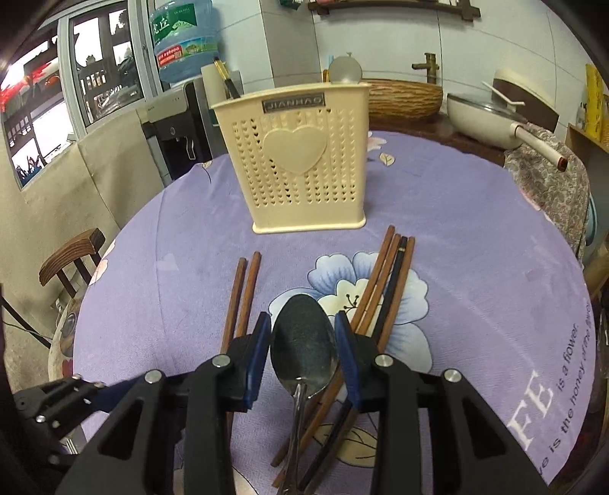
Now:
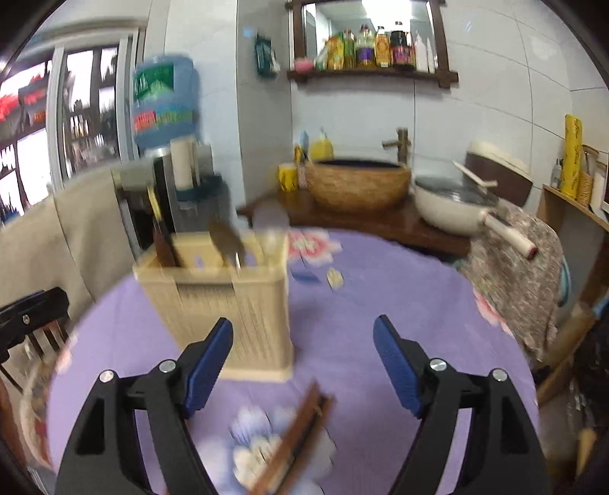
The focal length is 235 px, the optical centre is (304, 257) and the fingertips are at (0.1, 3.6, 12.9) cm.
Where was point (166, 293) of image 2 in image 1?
[247, 118]
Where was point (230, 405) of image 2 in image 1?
[305, 255]
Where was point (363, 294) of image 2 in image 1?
[416, 170]
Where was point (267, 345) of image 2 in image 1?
[348, 178]
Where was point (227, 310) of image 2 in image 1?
[314, 126]
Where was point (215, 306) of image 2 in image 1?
[302, 122]
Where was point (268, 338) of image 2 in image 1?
[351, 167]
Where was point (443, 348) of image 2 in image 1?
[499, 211]
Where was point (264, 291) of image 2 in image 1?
[355, 100]
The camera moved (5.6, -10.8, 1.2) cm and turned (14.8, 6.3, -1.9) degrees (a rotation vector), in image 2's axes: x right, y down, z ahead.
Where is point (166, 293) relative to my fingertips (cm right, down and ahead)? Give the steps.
In image 1: (247, 118)
Lens distortion: too large to triangulate
Depth: about 17.7 cm
Right of the camera: about -12.1 cm
Down from the camera: about 3.1 cm
Offset = (right, down, depth) - fingertips = (-12.1, 3.1, 17.7) - (0.1, 3.6, 12.9) = (-12.2, -0.5, 4.8) cm
Between the fingers? no
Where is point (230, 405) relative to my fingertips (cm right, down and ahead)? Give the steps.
In image 1: (305, 255)
Lens distortion: too large to triangulate
Depth: about 21.2 cm
Right of the camera: about -8.2 cm
Down from the camera: about 16.3 cm
Offset = (right, down, depth) - fingertips = (-8.2, 16.3, 21.2) - (0.1, 3.6, 12.9) = (-8.3, 12.7, 8.3) cm
Between the fingers? no
